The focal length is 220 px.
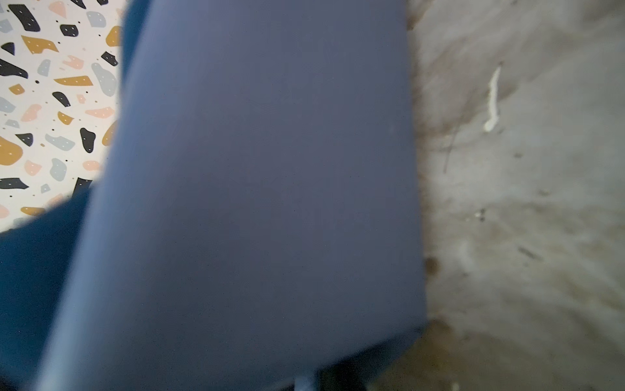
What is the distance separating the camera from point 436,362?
0.210ft

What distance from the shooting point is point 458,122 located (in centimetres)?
7.1

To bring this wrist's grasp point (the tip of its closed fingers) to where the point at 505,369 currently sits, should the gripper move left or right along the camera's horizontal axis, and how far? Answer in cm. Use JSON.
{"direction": "right", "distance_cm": 4.9}

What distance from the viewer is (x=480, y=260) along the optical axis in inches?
2.38

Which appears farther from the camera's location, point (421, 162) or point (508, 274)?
point (421, 162)

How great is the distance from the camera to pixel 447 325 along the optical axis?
6.3 cm

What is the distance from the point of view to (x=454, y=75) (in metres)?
0.07

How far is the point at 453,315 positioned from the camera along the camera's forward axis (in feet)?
0.21

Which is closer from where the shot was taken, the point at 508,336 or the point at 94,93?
the point at 508,336

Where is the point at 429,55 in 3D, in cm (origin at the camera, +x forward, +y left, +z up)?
(8.3, -4.6, 4.9)

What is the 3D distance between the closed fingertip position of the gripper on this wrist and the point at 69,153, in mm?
677

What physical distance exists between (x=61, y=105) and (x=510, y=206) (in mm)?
739

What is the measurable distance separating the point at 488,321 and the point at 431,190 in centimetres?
3.7

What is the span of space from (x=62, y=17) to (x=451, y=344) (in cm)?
77.3

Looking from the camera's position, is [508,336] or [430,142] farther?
[430,142]

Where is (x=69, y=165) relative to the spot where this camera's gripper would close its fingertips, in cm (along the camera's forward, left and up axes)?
(39.8, 53.7, 11.0)

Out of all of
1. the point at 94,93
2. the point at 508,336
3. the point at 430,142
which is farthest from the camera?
the point at 94,93

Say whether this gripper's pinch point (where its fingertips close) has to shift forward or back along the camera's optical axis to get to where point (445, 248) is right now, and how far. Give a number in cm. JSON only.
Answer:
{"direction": "back", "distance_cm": 2.7}

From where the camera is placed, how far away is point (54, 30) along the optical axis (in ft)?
1.47

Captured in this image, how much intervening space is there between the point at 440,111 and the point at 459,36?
0.97 inches

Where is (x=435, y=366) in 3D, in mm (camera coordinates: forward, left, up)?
(64, -37, -48)

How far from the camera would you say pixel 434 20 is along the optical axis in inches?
3.29

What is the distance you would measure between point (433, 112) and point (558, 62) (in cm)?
3.0

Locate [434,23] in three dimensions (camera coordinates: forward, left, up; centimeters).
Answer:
(8.4, -4.8, 6.1)

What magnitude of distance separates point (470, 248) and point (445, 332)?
0.079 ft

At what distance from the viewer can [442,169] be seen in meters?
0.07

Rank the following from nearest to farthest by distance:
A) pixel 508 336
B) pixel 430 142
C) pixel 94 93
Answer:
1. pixel 508 336
2. pixel 430 142
3. pixel 94 93
